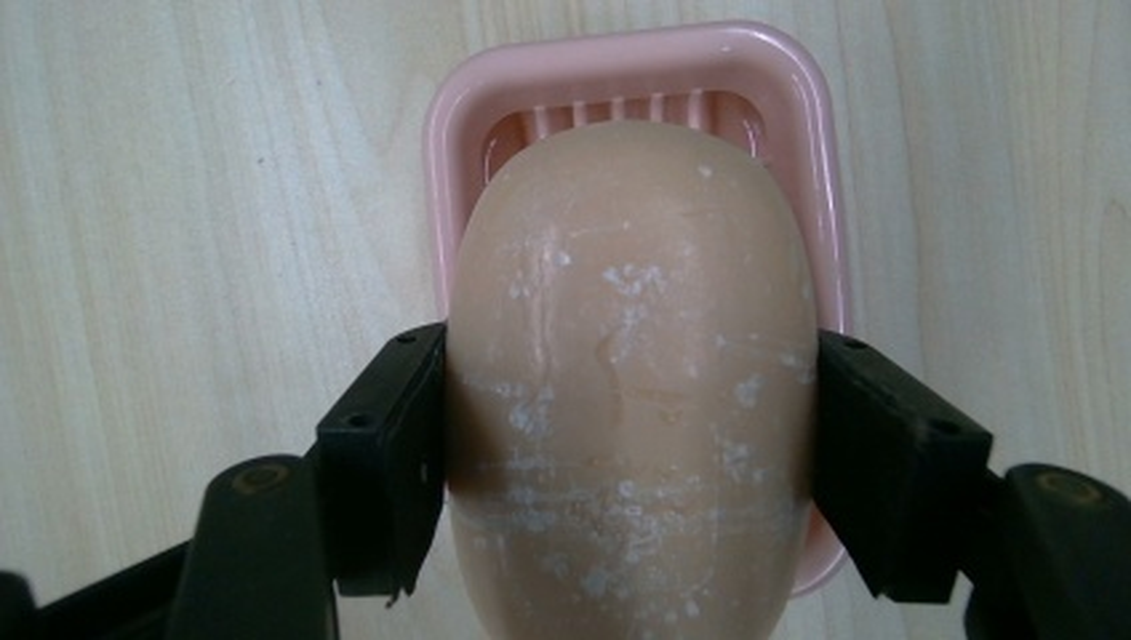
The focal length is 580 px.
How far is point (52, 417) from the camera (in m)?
0.157
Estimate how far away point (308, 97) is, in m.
0.152
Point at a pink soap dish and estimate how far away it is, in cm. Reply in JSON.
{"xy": [724, 78], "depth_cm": 12.0}
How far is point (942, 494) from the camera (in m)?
0.066
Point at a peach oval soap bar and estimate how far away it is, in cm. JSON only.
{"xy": [633, 326], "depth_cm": 6.7}
